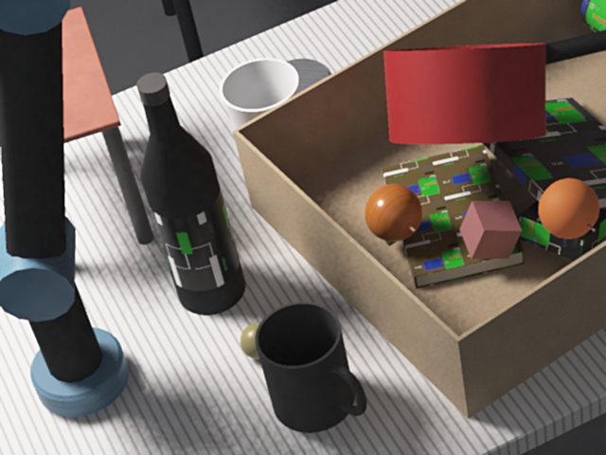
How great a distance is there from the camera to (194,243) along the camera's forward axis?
1.654 metres

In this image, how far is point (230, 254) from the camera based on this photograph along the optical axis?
5.568 feet

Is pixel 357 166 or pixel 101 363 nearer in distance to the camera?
pixel 101 363

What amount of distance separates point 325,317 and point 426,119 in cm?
22.7

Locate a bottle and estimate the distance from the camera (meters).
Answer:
[187,208], 1.619 meters

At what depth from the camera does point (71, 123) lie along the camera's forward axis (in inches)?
66.48

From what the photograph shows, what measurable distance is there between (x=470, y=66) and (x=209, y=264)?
341mm

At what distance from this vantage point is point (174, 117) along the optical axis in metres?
1.572

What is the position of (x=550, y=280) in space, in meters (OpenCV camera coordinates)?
(0.237, 0.050, 1.535)

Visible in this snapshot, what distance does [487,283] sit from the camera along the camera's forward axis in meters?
1.700

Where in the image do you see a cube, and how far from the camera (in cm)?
(490, 229), 165.7 cm

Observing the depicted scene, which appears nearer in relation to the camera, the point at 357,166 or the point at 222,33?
the point at 357,166

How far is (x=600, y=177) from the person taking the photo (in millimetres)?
1704

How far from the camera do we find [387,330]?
165.5cm

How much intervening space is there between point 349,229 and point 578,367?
31.8cm

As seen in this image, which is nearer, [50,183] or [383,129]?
[50,183]

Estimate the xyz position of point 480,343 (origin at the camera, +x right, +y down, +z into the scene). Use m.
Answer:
(0.169, 0.110, 1.524)

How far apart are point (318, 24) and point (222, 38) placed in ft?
3.575

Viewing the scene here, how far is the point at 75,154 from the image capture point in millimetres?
1952
